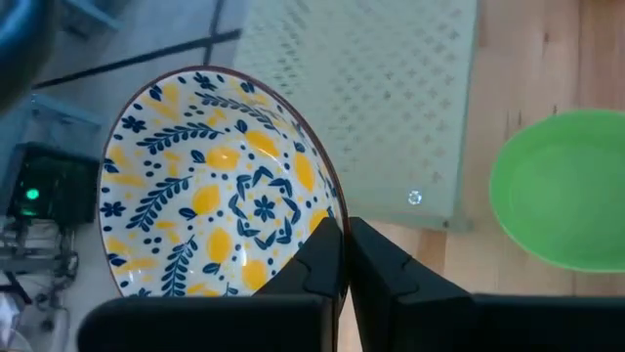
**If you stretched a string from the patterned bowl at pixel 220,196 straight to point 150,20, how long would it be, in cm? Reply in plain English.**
The 3D distance between the patterned bowl at pixel 220,196 and point 150,20 comes to 274.1 cm.

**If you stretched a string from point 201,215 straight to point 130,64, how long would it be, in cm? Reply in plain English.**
The 3D distance between point 201,215 and point 130,64 comes to 269.6 cm.

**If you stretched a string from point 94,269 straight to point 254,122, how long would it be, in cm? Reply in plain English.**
The 3D distance between point 94,269 and point 254,122 comes to 260.6 cm.

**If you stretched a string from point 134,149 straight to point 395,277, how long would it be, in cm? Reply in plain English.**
The 3D distance between point 134,149 and point 395,277 comes to 13.1 cm.

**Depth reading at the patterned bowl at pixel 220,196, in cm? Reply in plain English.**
The z-distance from the camera to the patterned bowl at pixel 220,196 is 15.3 cm.

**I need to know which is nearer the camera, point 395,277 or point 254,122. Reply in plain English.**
Measured from the camera, the closer of point 395,277 and point 254,122 is point 395,277.

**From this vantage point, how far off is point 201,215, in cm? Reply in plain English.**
The image puts point 201,215 at a depth of 15.5 cm.

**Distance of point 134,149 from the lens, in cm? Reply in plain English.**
Along the camera's viewing axis, point 134,149 is 14.4 cm out.

